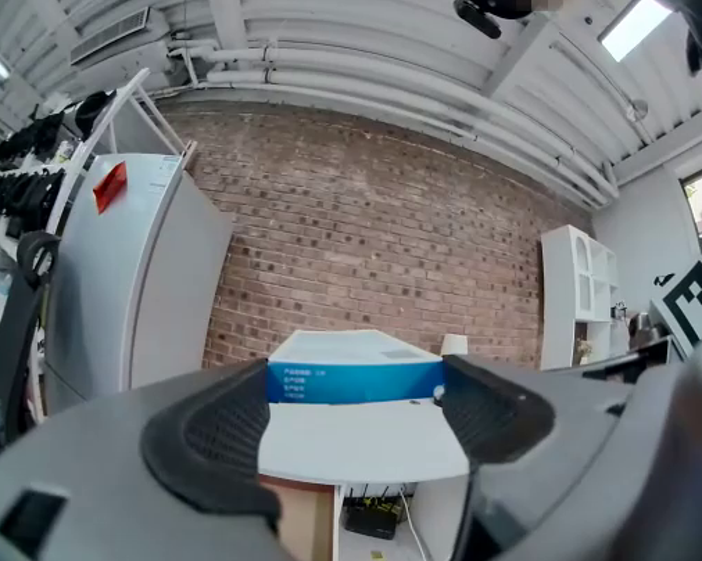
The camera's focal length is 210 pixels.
[request] Distance of the spot at pixel (x=529, y=304) from the lens? A rough figure will do. Don't use digits.
[reply] One hundred twenty-nine centimetres.
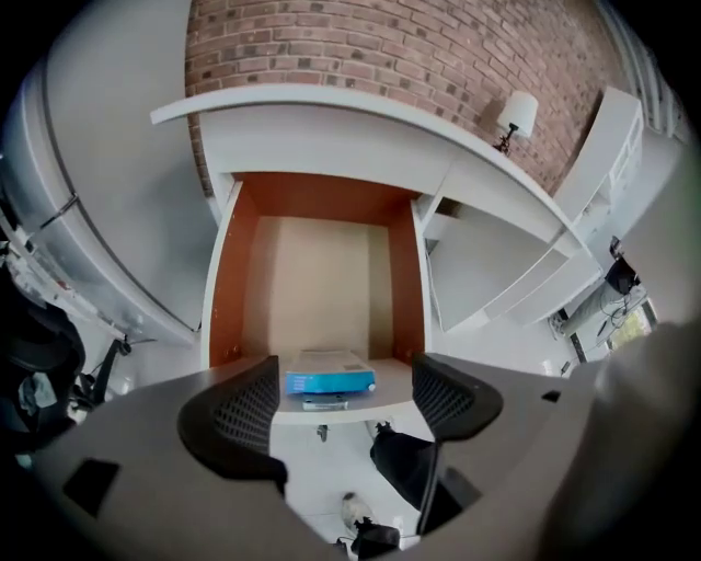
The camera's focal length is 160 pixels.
[request] Distance of the drawer near (x=323, y=274) from the lens? A rough figure will do. Don't use digits.
[reply] Thirty centimetres.
